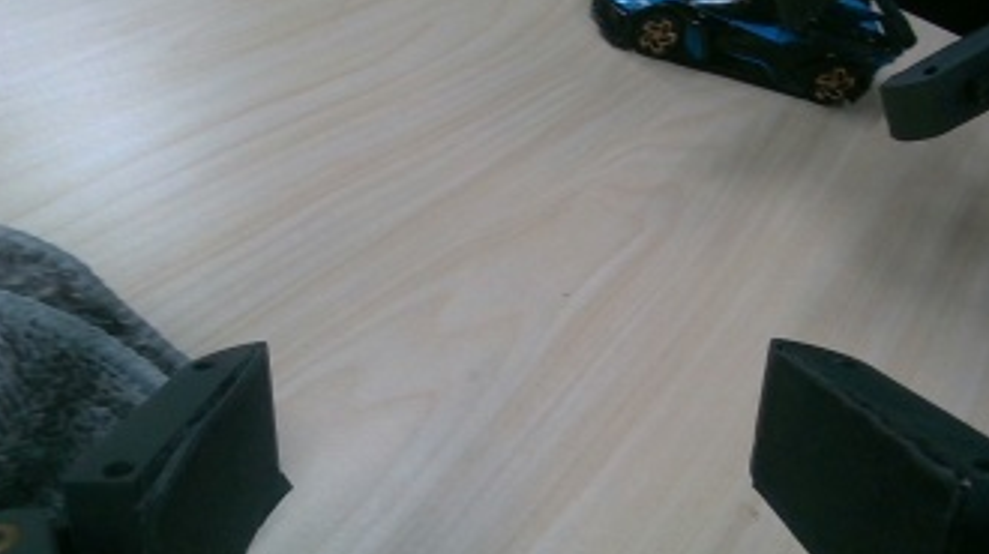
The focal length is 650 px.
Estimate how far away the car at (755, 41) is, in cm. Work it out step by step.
True size ≈ 14.2 cm
Edge pixels: (606, 41), (915, 41)
Size in the image = 915 - 606 = 309 px
Distance = focal length × true size / size in the image = 650 × 14.2 / 309 = 29.9 cm
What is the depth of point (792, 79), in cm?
31.6
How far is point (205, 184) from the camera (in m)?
0.221
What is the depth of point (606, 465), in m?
0.182
